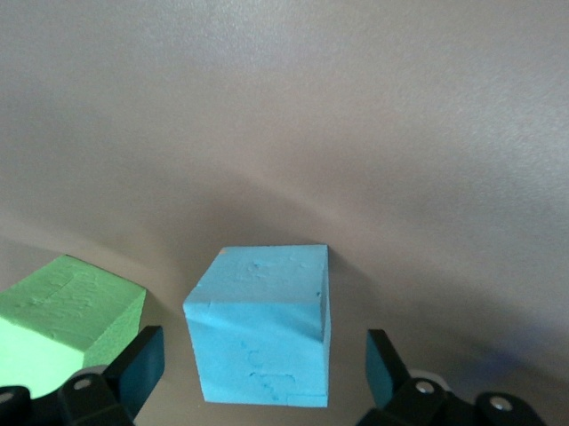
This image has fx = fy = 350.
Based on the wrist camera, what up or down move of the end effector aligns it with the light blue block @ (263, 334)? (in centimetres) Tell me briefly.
Estimate: 1.2cm up.

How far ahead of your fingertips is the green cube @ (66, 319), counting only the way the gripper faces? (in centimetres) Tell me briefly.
Looks like 1.9cm.

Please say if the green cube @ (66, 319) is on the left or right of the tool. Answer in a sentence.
Pretty sure it's left.

